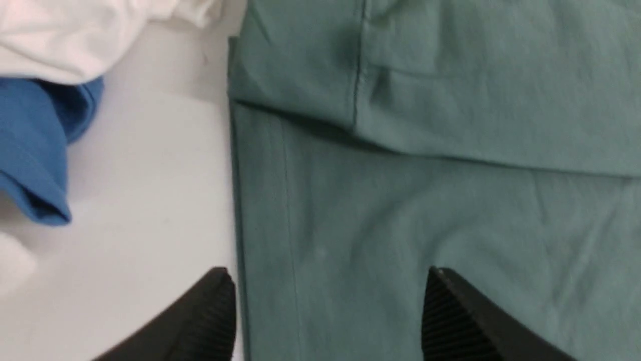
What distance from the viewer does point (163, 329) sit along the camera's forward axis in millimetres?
84

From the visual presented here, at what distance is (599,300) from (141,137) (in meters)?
0.221

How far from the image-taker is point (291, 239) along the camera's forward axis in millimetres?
202

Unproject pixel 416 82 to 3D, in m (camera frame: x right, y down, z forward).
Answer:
(0.047, -0.051, 0.224)

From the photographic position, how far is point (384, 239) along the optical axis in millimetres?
206

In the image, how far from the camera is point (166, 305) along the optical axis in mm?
192

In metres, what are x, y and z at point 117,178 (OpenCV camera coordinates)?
(-0.090, -0.003, 0.201)

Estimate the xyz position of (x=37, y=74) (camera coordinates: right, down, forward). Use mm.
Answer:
(-109, -43, 173)

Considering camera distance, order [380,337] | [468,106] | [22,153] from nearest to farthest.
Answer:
[22,153]
[380,337]
[468,106]

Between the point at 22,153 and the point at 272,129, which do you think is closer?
the point at 22,153

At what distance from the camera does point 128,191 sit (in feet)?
0.656

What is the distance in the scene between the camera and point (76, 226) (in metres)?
0.195

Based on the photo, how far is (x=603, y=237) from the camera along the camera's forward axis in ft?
0.700

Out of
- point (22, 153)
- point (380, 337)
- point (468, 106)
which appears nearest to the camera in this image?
point (22, 153)

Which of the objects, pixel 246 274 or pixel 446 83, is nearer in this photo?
pixel 246 274

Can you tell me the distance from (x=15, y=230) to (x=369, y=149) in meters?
0.158

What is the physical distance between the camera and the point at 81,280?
0.191 metres

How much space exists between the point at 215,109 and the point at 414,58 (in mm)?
101

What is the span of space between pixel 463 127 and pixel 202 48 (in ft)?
0.431

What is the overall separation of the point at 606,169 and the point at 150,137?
0.708 feet

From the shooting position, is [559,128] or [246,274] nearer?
[246,274]

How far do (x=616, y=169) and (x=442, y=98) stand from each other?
0.090m

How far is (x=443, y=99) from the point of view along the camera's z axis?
0.733ft
